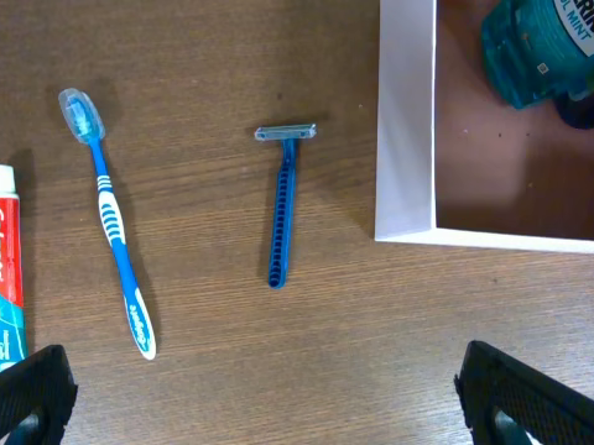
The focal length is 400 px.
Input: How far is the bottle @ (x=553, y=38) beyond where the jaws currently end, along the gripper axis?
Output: 198 mm
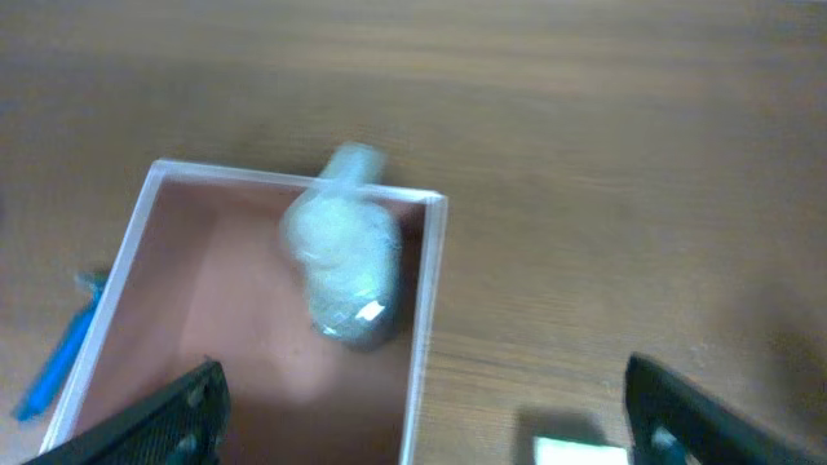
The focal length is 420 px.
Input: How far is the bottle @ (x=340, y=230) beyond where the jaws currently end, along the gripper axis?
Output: 112 mm
